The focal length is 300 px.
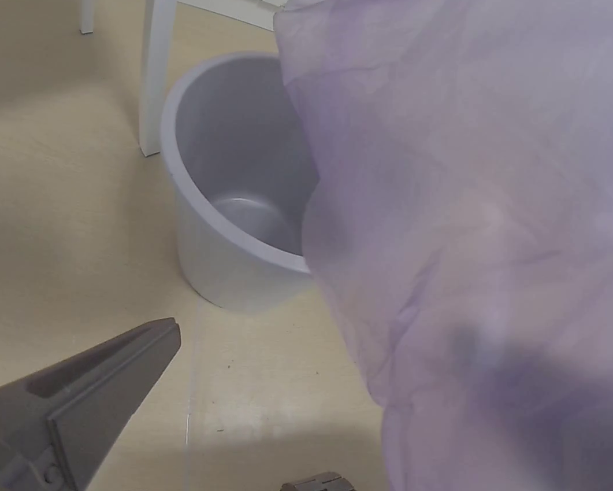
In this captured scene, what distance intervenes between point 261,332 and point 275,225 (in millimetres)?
159

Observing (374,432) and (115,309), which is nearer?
(115,309)

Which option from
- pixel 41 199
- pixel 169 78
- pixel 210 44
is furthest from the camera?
pixel 210 44

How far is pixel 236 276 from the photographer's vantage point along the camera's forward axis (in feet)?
0.81

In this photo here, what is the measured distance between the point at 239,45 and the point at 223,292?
0.62m

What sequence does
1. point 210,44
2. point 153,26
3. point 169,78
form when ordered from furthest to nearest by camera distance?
point 210,44 > point 169,78 > point 153,26

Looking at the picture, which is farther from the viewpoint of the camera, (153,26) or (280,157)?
(280,157)

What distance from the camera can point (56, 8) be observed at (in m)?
0.42

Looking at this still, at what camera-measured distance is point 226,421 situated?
33.0 centimetres

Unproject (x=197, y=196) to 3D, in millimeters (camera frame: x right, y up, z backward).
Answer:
(-63, 26, -165)

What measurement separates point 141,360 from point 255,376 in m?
0.32

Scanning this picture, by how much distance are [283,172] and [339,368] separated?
0.923 feet

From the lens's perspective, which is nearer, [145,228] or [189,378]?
[189,378]

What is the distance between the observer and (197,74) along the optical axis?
0.20 meters

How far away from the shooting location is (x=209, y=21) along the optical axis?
60.9 cm

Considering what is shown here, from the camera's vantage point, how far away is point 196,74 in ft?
0.66

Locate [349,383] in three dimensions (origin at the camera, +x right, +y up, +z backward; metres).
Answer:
(0.058, -0.193, -0.407)

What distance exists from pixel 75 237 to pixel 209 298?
0.624 feet

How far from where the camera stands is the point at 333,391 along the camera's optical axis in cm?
39.4

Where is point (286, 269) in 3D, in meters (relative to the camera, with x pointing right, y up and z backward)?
(-0.012, -0.014, -0.180)

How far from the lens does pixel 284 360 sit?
387 millimetres

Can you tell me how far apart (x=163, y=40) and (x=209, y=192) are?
0.664 feet

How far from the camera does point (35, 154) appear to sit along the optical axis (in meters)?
0.33
